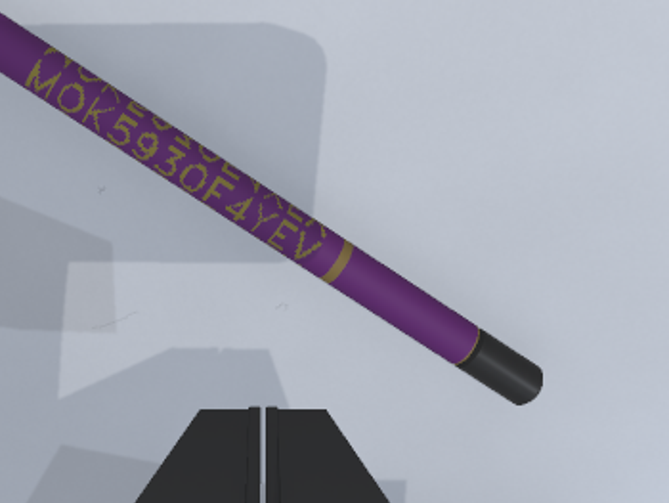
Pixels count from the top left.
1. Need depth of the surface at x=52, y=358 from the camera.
138 mm
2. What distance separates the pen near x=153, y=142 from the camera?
115 mm
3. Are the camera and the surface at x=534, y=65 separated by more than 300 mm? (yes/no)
no
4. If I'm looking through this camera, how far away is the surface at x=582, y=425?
147 mm
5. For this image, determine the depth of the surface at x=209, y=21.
115 mm
